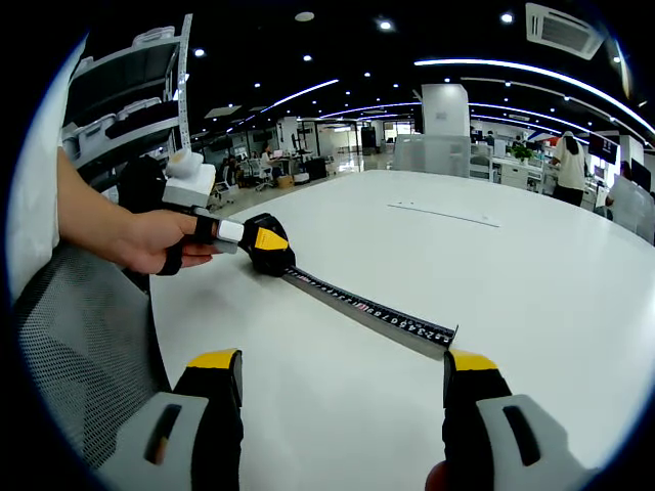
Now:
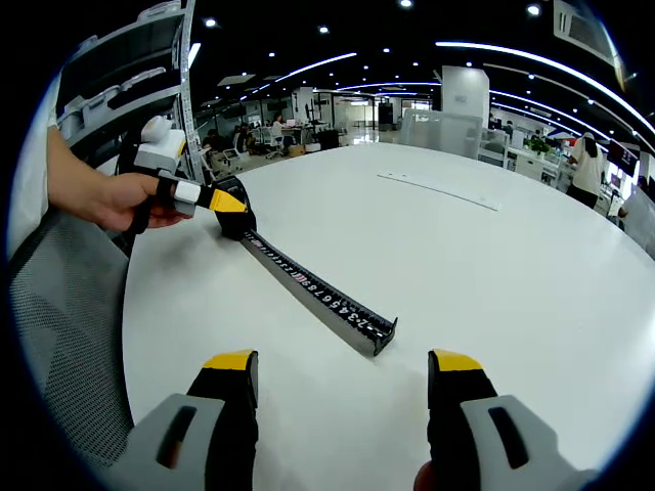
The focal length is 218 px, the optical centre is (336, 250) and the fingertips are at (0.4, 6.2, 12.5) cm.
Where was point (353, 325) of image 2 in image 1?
[425, 338]
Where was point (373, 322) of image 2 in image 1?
[438, 333]
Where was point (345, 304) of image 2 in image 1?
[411, 323]
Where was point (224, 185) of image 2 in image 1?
[263, 223]
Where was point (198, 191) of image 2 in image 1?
[241, 230]
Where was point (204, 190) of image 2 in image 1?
[249, 229]
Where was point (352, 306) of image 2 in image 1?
[417, 323]
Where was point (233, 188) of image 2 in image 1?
[275, 226]
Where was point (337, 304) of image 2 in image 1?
[404, 324]
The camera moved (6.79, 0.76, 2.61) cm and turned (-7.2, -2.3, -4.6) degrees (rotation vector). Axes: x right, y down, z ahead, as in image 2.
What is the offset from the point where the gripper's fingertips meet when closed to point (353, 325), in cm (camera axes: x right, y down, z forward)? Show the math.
Match in image 1: (425, 338)
Lens distortion: too large to triangulate
Depth by eye ~ 15.2 cm
Right of the camera ~ 1.2 cm
Down from the camera ~ 5.4 cm
Offset = (right, down, depth) - fingertips = (1.2, 5.4, 15.2) - (0.4, 6.2, 12.5) = (0.8, -0.8, 2.7) cm
Between the fingers? no
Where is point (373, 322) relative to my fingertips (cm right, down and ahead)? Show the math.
Match in image 1: (438, 333)
Lens distortion: too large to triangulate
Depth by eye ~ 15.2 cm
Right of the camera ~ 2.7 cm
Down from the camera ~ 5.3 cm
Offset = (right, down, depth) - fingertips = (2.7, 5.3, 15.2) - (0.4, 6.2, 12.5) = (2.3, -0.9, 2.7) cm
Between the fingers? no
